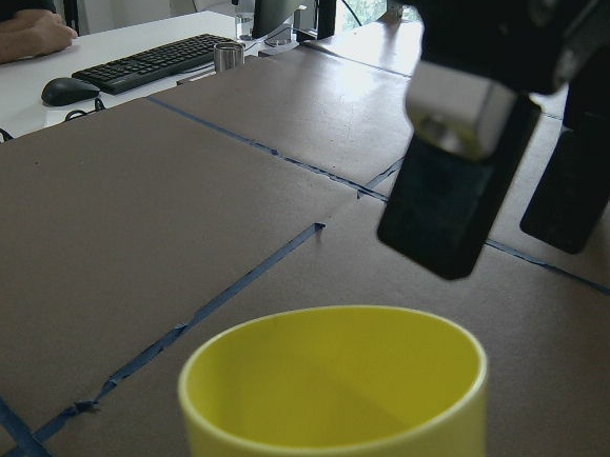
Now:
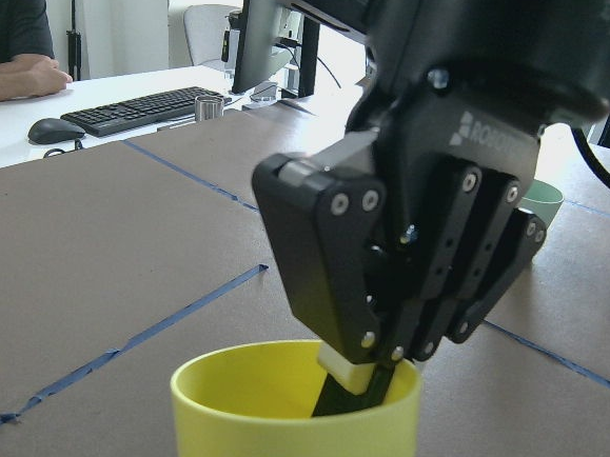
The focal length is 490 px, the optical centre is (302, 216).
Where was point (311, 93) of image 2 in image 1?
[331, 33]
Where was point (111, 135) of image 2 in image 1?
[127, 92]
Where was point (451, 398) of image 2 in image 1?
[542, 357]
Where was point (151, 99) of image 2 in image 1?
[162, 50]
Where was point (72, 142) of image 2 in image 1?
[91, 102]
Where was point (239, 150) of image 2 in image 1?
[269, 100]
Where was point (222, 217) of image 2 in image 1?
[266, 174]
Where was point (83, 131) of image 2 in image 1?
[98, 89]
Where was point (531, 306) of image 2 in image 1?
[607, 252]
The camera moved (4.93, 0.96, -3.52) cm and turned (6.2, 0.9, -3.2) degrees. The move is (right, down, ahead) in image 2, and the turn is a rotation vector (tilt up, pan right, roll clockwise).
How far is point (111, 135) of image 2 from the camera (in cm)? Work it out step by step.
Same point in image 1: (127, 92)
Lens distortion: small
With the camera's turn undone = (127, 92) rotated by (-6.2, -0.9, 3.2) degrees = (128, 137)
Disparity in x = 128 - 111 = 17 px
Pixels from centre = 128 - 302 = -174 px
Depth = (focal length * move right - pixels from centre * move ahead) / disparity = (490 * 4.93 - (-174) * (-3.52)) / 17 = (2415.7 - 612.48) / 17 = 1803.22 / 17 = 106.1 cm
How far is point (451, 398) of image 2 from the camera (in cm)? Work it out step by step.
Same point in image 1: (542, 357)
Lens distortion: small
With the camera's turn undone = (542, 357) rotated by (-6.2, -0.9, 3.2) degrees = (532, 429)
Disparity in x = 532 - 451 = 81 px
Pixels from centre = 532 - 302 = 230 px
Depth = (focal length * move right - pixels from centre * move ahead) / disparity = (490 * 4.93 - 230 * (-3.52)) / 81 = (2415.7 - (-809.6)) / 81 = 3225.3 / 81 = 39.8 cm
